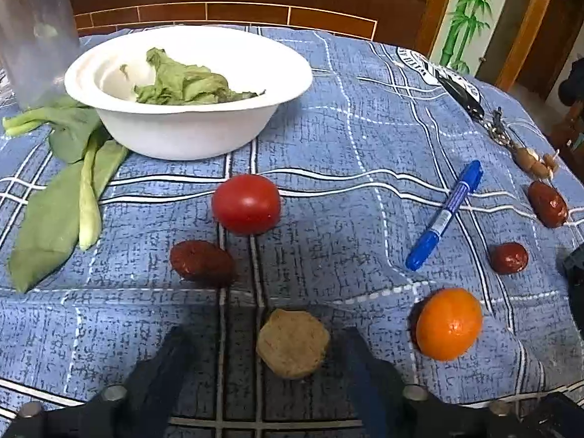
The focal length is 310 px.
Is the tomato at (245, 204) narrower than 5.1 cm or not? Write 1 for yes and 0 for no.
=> 1
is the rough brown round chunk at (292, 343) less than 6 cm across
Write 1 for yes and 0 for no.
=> 1
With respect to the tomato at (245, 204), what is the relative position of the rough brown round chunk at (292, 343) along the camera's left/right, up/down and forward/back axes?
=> right by 1.9 cm, then down by 5.6 cm, then back by 2.5 cm
